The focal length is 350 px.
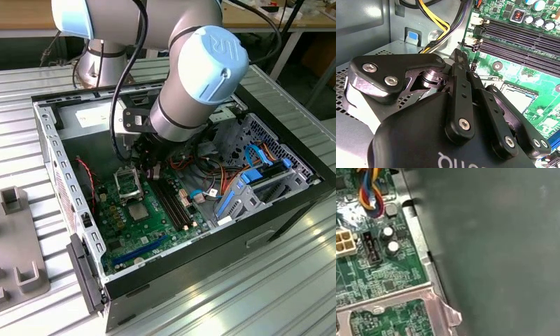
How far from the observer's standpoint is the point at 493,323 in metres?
0.139

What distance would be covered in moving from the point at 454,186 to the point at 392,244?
1.96 inches

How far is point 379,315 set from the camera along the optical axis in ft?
0.571

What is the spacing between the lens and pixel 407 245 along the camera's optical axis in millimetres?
184

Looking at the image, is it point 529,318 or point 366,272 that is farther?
point 366,272

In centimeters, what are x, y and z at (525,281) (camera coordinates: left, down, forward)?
(-2.4, 0.9, 10.3)

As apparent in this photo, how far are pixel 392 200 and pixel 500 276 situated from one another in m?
0.088

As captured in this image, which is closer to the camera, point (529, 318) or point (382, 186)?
point (529, 318)

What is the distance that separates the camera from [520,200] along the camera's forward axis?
9.4 cm

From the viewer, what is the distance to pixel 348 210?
178 mm

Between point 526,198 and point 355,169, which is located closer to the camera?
point 526,198

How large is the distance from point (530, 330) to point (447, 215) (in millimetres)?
65

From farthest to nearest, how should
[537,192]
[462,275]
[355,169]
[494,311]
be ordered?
[355,169] → [462,275] → [494,311] → [537,192]

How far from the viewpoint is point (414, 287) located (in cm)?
17.8

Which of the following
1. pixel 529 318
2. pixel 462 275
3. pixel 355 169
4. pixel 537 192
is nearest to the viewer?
pixel 537 192

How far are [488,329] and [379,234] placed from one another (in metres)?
0.074

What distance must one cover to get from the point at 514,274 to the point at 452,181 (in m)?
0.047

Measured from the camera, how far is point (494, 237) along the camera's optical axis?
115 millimetres

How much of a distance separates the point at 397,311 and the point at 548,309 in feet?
0.325

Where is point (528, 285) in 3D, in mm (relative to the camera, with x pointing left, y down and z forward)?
(-24, 10, 102)

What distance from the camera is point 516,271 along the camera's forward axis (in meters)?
0.107

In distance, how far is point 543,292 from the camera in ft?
0.314

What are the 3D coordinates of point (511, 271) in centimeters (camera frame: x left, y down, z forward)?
(-2.1, 0.7, 11.1)
